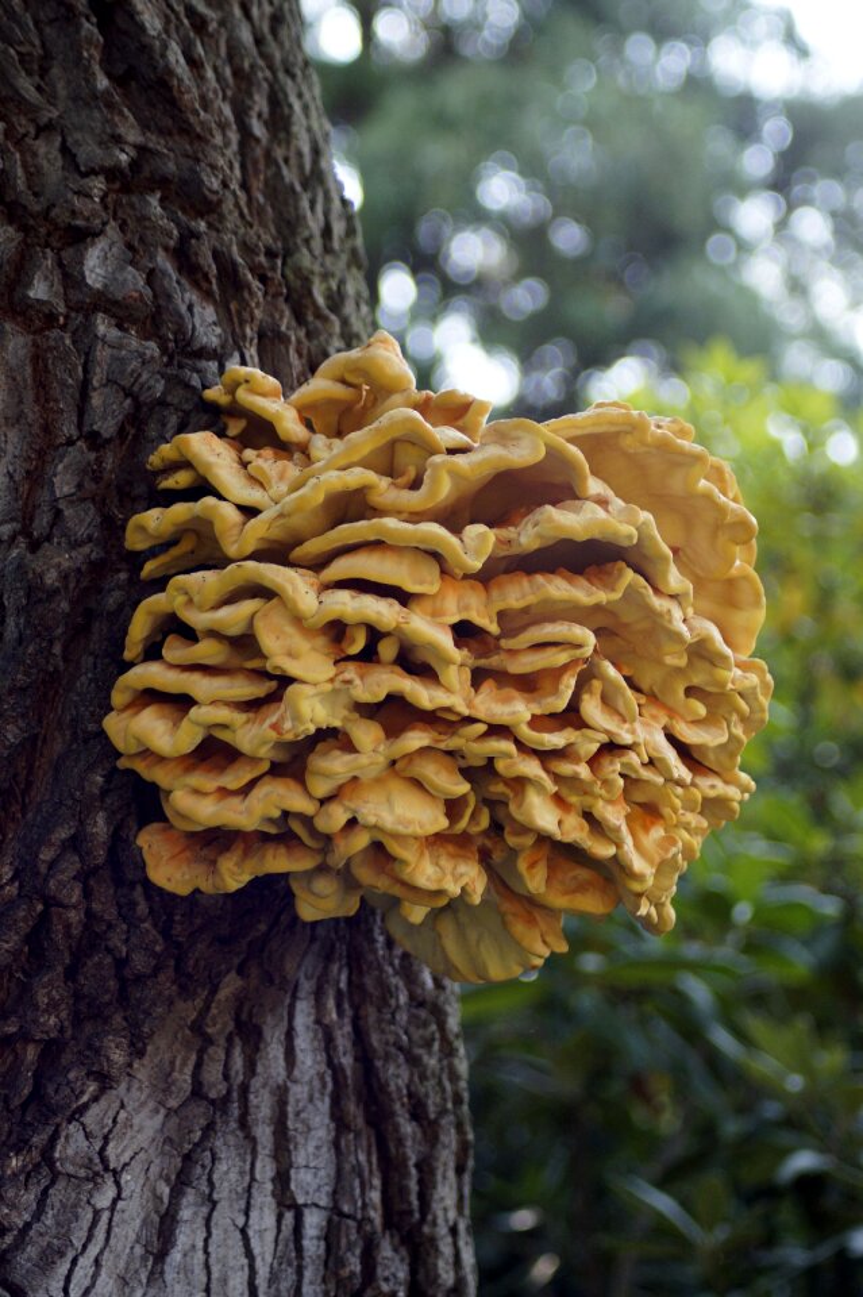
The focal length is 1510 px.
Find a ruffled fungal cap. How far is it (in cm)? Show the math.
Location: (440, 657)
Edge pixels: (138, 608), (765, 716)
Apparent size = sqrt((765 - 138)**2 + (716 - 608)**2) = 636 px
Physical size ~ 37.0 cm
Depth = focal length * physical size / apparent size = 1510 * 37.0 / 636 = 87.8 cm
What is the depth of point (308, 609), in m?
0.815
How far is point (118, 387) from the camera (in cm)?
93.6
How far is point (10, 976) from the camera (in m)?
0.921
